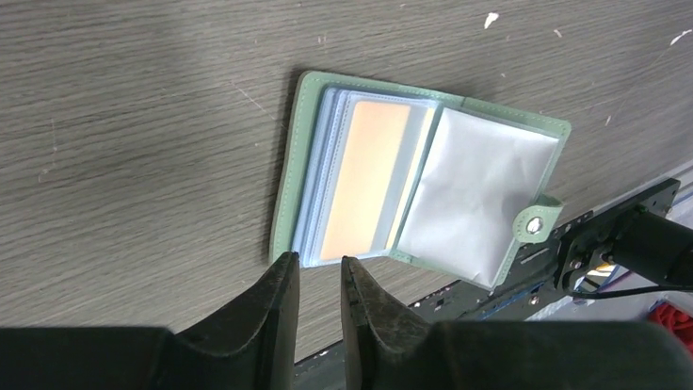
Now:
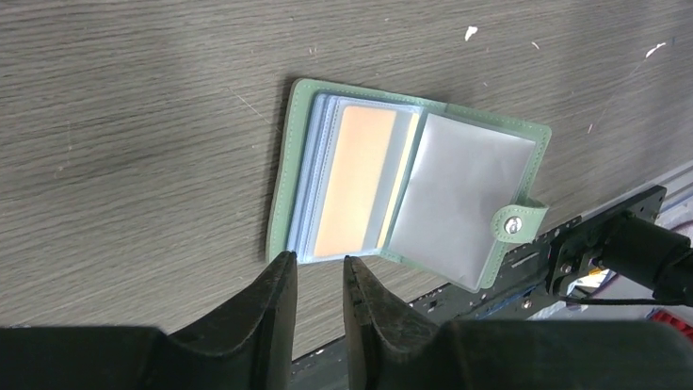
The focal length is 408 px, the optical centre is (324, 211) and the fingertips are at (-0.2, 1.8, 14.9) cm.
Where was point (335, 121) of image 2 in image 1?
[346, 117]
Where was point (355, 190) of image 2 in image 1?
[365, 190]
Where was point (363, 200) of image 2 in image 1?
[372, 200]
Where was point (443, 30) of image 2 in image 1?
[461, 17]
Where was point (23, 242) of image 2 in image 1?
[6, 251]
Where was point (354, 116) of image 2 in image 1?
[366, 111]
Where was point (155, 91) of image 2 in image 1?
[149, 86]
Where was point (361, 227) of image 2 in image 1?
[370, 228]
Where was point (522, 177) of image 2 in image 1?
[543, 175]
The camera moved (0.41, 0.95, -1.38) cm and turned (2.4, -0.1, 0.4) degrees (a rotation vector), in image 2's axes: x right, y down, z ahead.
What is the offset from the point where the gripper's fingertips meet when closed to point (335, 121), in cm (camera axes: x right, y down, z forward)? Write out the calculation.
Match in image 1: (346, 117)
Lens distortion: small
Without the rotation = (346, 117) rotated by (-2.4, 0.1, -0.4) degrees = (346, 135)
Shift in y = 135 − 121 = 14 px
Pixels from centre = 135 − 211 = -76 px
Depth = (focal length × move down − pixels from centre × move ahead) / shift = (408 × 0.95 − (-76) × (-1.38)) / 14 = (387.6 − 104.88) / 14 = 282.72 / 14 = 20.2 cm
Right of the camera = (x − centre x) × depth / focal length = (335 − 324) × 20.2 / 408 = 0.5 cm
Down from the camera = (y − centre y) × depth / focal length = (121 − 211) × 20.2 / 408 = -4.5 cm
Offset = (right, down, depth) − fingertips = (0.5, -4.5, 20.2) − (-0.2, 1.8, 14.9) = (0.7, -6.3, 5.3) cm
Is that point where the fingertips would close? no
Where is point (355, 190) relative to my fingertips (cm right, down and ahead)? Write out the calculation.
Match in image 1: (365, 190)
Lens distortion: small
Without the rotation = (365, 190) rotated by (-2.4, 0.1, -0.4) degrees = (366, 207)
Shift in y = 207 − 190 = 17 px
Pixels from centre = 207 − 211 = -4 px
Depth = (focal length × move down − pixels from centre × move ahead) / shift = (408 × 0.95 − (-4) × (-1.38)) / 17 = (387.6 − 5.52) / 17 = 382.08 / 17 = 22.5 cm
Right of the camera = (x − centre x) × depth / focal length = (355 − 324) × 22.5 / 408 = 1.7 cm
Down from the camera = (y − centre y) × depth / focal length = (190 − 211) × 22.5 / 408 = -1.2 cm
Offset = (right, down, depth) − fingertips = (1.7, -1.2, 22.5) − (-0.2, 1.8, 14.9) = (1.9, -3.0, 7.6) cm
Is that point where the fingertips would close? no
